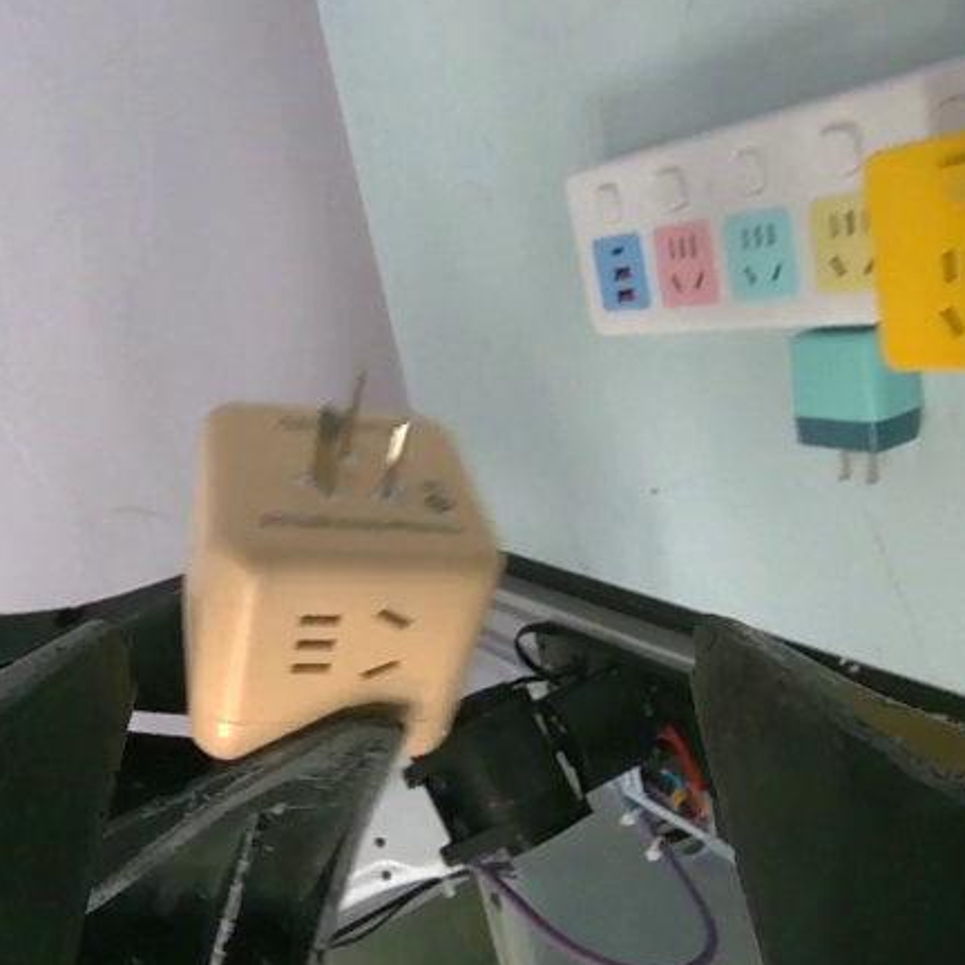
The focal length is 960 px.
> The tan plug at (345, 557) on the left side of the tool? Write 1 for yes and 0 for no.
1
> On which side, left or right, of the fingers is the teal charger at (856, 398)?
I'm going with right.
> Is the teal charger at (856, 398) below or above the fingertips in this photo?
The teal charger at (856, 398) appears above the fingertips in the photo.
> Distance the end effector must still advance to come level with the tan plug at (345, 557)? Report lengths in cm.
Around 2.5cm to go.
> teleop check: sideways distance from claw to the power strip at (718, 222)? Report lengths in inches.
4.7in right, roughly.
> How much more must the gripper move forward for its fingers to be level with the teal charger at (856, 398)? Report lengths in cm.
18.1cm or so.
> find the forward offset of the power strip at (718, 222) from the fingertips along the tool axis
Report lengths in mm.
It's 253mm.
